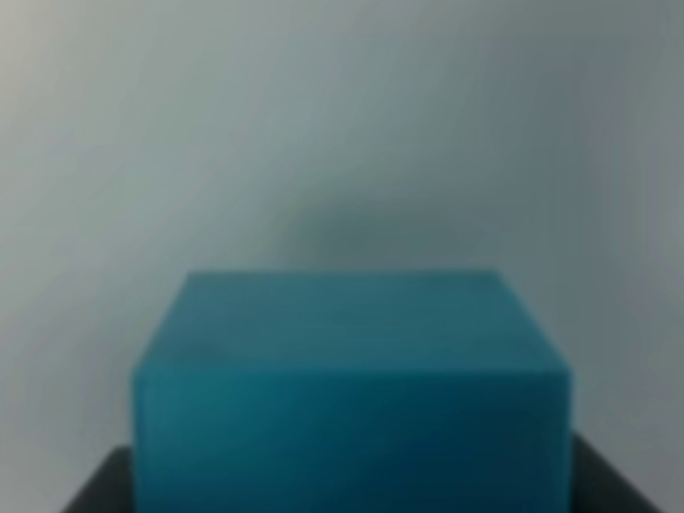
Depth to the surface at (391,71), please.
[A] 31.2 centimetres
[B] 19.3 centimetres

B

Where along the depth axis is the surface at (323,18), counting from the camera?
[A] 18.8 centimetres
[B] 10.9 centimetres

A

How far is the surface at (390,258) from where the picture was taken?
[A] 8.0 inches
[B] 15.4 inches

A

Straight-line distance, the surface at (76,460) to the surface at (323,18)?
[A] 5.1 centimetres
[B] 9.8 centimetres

B

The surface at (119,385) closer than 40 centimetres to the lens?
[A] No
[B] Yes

B

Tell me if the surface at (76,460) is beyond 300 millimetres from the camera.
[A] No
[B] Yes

A

